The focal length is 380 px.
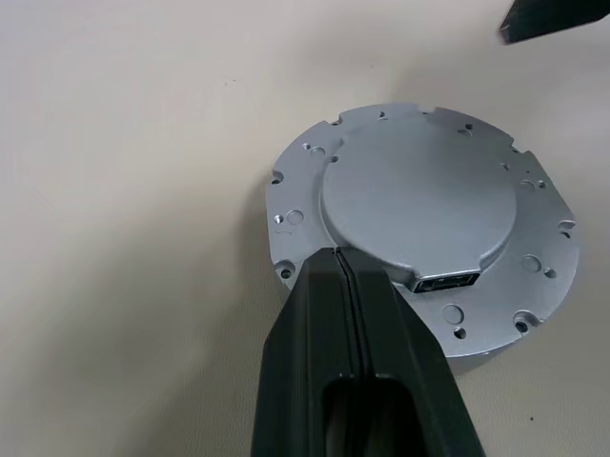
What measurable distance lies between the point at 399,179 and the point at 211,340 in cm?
7.6

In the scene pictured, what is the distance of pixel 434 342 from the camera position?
63 millimetres

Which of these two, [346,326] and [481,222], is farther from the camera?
[481,222]

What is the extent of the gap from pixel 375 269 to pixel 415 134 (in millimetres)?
64

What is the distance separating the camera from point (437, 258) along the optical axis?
95mm

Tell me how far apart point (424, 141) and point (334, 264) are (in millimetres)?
62

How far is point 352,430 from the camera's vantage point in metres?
0.061

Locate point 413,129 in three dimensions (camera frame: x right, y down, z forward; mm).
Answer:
(37, -33, 125)

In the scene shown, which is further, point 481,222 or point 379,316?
point 481,222

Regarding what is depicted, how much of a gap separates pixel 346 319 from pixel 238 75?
0.167m

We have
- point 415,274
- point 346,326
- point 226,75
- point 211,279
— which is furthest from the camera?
point 226,75

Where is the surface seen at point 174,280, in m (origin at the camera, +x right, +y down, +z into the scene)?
(-0.044, 0.018, 0.129)

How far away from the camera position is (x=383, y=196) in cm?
10.7

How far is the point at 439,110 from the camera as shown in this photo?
13.1cm

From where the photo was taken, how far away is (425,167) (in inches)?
4.47

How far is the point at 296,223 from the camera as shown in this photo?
0.358 ft

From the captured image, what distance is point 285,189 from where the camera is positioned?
0.117 metres

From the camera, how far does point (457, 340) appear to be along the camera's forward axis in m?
0.090

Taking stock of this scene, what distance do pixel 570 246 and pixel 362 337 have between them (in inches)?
3.17

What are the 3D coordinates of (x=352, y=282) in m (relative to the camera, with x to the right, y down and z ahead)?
(0.009, 0.011, 0.073)

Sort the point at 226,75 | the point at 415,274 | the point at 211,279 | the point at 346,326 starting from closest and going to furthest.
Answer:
the point at 346,326, the point at 415,274, the point at 211,279, the point at 226,75

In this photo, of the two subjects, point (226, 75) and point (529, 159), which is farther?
point (226, 75)
